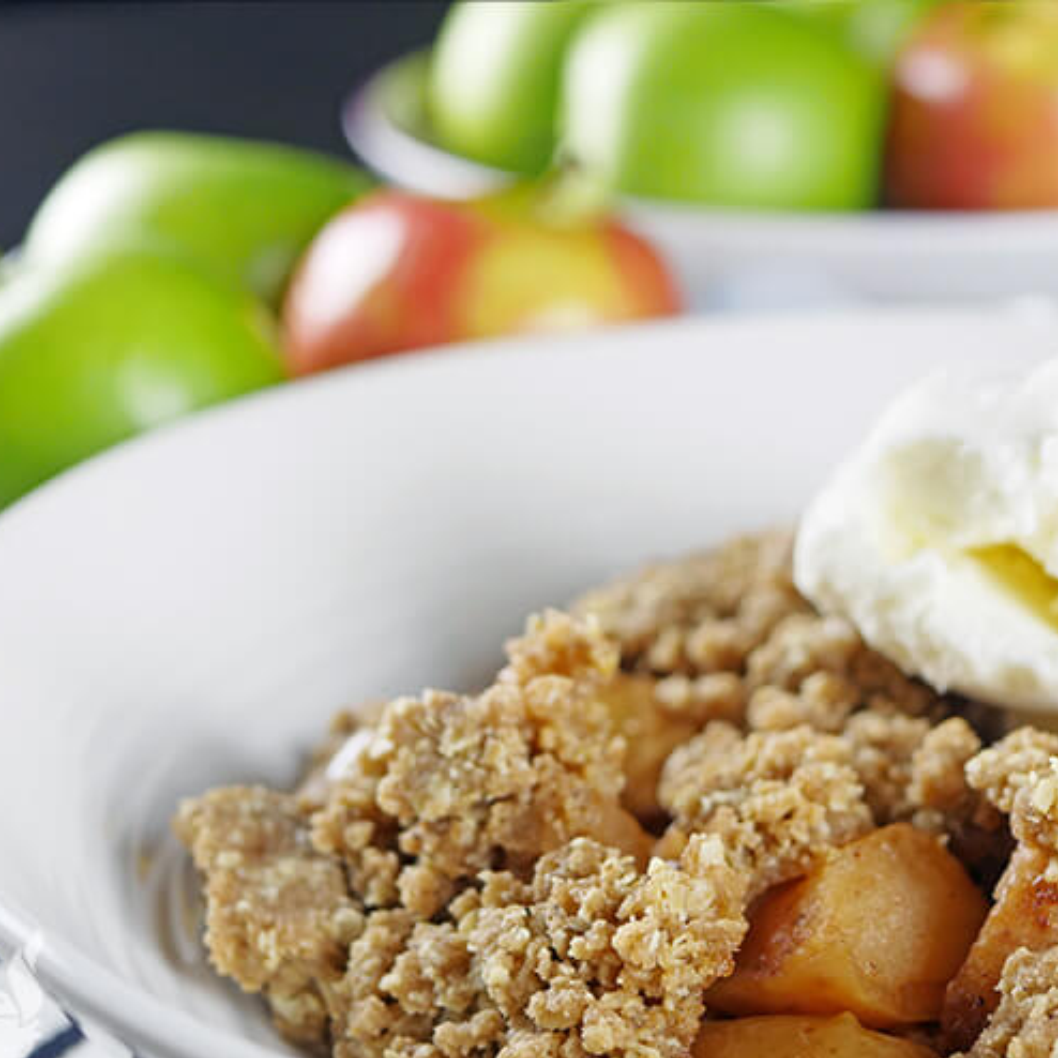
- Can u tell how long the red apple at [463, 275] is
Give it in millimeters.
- 65 mm
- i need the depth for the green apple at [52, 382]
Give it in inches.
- 17.4 in
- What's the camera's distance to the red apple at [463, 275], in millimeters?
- 485 mm
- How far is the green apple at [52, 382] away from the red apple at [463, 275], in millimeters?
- 78 mm
